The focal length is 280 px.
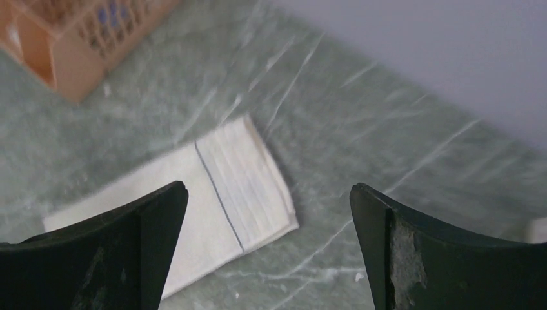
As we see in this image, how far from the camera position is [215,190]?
359 millimetres

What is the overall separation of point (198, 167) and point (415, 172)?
27.7 centimetres

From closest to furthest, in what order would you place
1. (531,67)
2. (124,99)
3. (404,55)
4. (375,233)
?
(375,233) < (531,67) < (404,55) < (124,99)

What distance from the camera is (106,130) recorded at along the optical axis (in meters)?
0.40

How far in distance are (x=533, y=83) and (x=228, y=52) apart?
37.3 cm

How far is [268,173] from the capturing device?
35.6 centimetres

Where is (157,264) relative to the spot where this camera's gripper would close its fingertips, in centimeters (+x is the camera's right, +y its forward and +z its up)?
(-4.4, -3.5, -2.7)

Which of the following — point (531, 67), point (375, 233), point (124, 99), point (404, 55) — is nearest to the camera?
point (375, 233)

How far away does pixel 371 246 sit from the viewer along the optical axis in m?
0.11

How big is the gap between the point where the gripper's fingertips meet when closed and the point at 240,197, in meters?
0.21

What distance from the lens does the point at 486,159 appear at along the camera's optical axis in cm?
34.4

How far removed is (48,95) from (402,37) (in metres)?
0.52

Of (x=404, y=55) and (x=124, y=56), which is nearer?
(x=404, y=55)

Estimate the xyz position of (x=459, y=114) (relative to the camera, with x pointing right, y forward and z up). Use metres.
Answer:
(0.238, 0.365, 0.051)

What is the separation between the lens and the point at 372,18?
348 millimetres

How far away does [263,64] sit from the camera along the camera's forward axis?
0.41m

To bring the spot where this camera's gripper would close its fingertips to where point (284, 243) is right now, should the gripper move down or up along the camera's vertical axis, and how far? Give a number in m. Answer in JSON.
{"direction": "down", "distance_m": 0.089}

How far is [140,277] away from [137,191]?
0.30 meters

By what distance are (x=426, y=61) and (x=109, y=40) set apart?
439mm

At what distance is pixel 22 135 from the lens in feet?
1.35

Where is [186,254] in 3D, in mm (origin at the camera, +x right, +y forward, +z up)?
(-108, 327, -118)

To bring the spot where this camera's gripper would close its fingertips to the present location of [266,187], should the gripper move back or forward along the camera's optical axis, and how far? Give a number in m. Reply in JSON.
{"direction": "forward", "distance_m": 0.201}

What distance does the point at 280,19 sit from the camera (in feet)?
1.43

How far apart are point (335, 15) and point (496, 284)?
0.40 m

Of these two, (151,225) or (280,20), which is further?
(280,20)

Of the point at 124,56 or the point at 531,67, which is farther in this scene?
the point at 124,56

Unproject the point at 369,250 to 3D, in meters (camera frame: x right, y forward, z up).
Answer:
(0.038, 0.116, -0.041)
